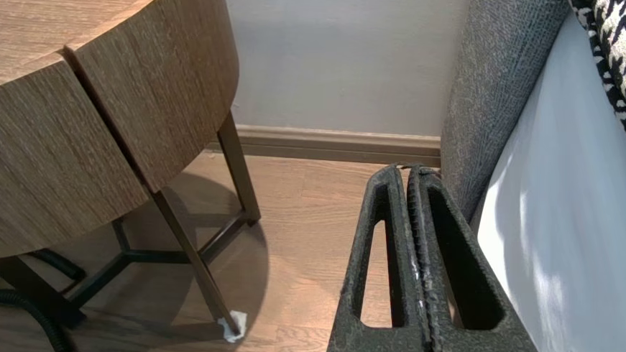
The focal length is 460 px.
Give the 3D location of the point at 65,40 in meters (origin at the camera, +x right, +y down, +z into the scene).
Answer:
(-0.149, -0.082, 0.293)

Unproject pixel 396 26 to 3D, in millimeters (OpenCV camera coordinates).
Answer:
(122, -217, 668)

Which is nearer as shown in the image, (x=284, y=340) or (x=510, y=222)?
(x=510, y=222)

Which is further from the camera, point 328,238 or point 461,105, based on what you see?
point 328,238

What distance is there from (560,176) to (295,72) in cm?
59.4

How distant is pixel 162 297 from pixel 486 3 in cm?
79.8

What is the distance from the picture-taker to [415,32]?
2.189ft

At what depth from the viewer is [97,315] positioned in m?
0.916

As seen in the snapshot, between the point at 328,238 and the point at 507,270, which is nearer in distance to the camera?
the point at 507,270

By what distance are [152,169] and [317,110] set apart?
1.677 ft

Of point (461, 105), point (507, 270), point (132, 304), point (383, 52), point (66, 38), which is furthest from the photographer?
point (132, 304)

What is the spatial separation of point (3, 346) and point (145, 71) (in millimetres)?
797

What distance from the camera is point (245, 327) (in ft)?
2.881

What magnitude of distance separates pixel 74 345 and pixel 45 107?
2.433 ft

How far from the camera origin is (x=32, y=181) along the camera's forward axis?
0.317 m

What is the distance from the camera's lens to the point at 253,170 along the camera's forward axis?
1.125 metres

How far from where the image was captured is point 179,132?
389mm

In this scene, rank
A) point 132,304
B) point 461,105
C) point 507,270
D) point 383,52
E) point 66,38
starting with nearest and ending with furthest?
1. point 66,38
2. point 507,270
3. point 461,105
4. point 383,52
5. point 132,304

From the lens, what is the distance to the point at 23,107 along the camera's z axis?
0.285 m

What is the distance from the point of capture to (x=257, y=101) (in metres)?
0.898

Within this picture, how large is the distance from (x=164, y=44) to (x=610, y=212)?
29.5 cm

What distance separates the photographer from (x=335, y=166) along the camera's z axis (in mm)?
1101

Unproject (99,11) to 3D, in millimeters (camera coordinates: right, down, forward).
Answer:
(-137, -106, 311)
